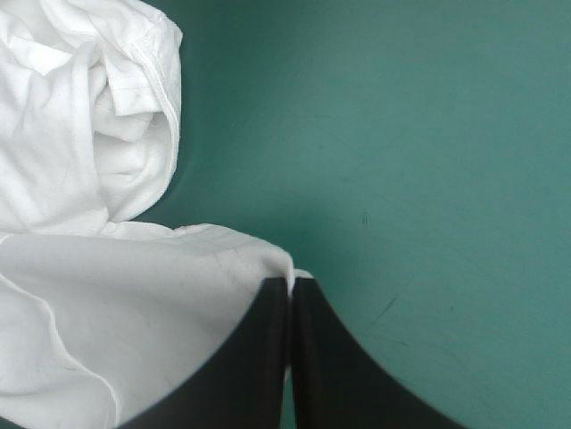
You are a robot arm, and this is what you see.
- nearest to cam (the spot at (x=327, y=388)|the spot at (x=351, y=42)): spot at (x=327, y=388)
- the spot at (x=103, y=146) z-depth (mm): 262
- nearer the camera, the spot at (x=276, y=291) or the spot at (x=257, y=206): spot at (x=276, y=291)
